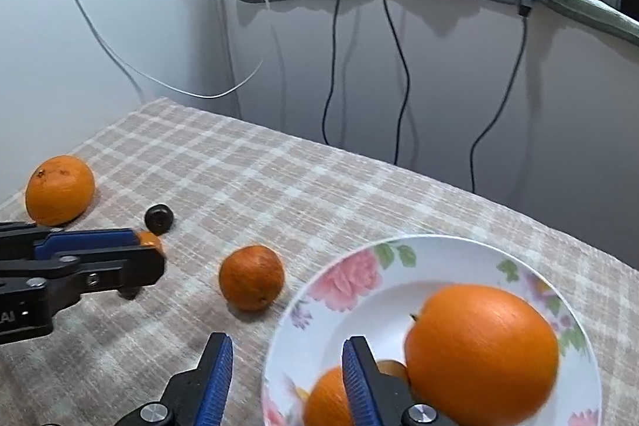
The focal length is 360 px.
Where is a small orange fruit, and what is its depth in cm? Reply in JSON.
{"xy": [253, 271], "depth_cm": 20.0}
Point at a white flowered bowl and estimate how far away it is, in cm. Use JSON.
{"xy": [370, 292], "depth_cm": 19.8}
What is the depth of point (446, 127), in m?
0.42
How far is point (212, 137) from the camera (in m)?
0.37
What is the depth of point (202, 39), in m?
0.50
